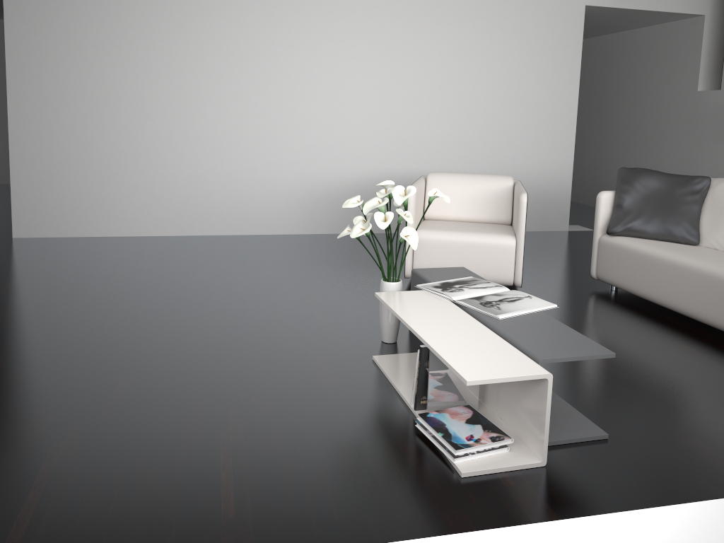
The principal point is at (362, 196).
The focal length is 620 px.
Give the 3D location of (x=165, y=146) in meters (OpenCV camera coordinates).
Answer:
(-1.70, -0.44, 5.41)

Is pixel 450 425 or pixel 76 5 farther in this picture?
pixel 76 5

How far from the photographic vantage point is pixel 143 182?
5406 millimetres

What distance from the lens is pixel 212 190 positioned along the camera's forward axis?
555cm

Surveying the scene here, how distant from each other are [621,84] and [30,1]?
6.54m

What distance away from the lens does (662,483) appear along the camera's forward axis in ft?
6.34

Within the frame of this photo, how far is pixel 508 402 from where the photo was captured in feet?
7.26

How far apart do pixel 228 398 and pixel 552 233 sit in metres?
4.55

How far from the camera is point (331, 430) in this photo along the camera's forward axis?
86.4 inches

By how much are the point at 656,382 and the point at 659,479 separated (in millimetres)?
825

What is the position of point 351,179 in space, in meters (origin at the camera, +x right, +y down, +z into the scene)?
(-0.10, -0.16, 5.83)

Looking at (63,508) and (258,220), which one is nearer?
(63,508)

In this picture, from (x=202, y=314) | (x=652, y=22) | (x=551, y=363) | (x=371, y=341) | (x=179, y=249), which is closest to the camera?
(x=551, y=363)

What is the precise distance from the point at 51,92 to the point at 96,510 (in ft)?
14.0

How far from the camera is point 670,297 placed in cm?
353

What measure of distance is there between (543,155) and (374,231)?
74.2 inches

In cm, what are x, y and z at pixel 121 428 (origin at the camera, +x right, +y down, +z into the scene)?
(-83, 81, 216)

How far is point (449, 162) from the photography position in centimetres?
603

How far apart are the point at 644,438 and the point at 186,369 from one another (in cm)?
182

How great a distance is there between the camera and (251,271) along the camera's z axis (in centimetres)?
436

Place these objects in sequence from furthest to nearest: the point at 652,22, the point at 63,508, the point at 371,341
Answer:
the point at 652,22 > the point at 371,341 > the point at 63,508

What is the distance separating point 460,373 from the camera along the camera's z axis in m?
1.94

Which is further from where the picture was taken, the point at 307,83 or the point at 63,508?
the point at 307,83
